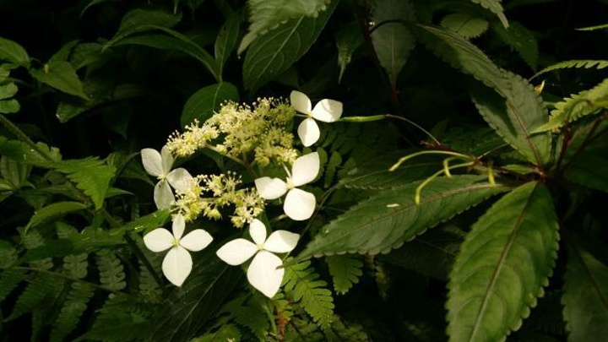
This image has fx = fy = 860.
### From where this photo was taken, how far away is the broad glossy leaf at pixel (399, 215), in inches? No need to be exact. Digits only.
17

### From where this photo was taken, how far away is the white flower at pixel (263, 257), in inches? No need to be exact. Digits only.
19

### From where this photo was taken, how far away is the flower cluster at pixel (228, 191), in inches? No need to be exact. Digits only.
20

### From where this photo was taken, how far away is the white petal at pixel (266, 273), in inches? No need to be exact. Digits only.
19

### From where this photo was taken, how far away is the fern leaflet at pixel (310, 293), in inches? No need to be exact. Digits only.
20

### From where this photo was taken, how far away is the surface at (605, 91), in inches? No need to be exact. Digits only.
17

